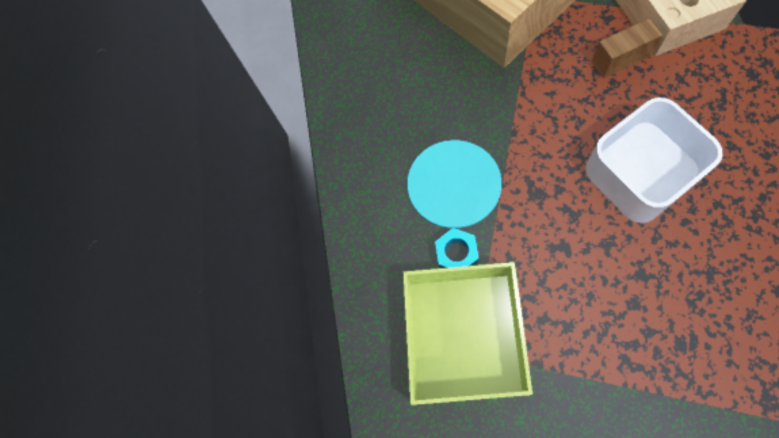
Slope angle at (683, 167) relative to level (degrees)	0
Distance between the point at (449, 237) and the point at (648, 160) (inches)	9.0
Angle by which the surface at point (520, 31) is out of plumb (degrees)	0
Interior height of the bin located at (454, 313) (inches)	1.7
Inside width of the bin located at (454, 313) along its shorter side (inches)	3.7
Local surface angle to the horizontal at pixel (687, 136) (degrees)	90
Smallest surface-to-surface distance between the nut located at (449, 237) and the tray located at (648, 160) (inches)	5.5
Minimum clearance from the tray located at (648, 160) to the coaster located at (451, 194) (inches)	3.6
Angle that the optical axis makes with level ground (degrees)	70
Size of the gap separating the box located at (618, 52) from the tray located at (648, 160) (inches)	2.5
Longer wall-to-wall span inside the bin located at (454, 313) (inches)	4.1
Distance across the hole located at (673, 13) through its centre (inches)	0.6
